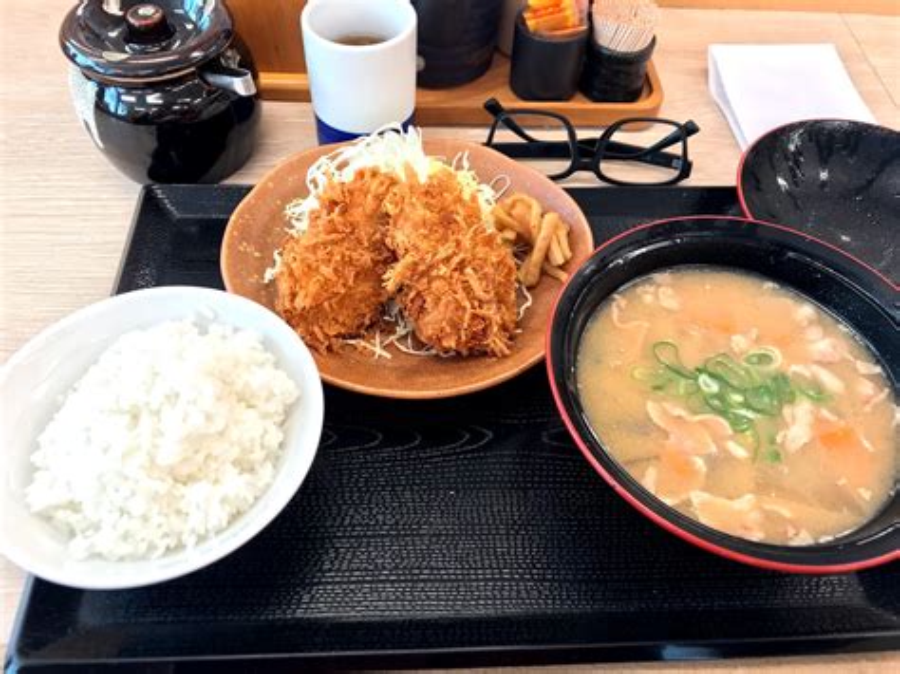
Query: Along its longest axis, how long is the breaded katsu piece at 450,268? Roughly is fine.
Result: 11 centimetres
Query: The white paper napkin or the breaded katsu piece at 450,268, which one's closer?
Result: the breaded katsu piece
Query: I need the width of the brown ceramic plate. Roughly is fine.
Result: 20 centimetres
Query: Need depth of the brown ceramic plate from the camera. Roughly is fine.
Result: 66 centimetres
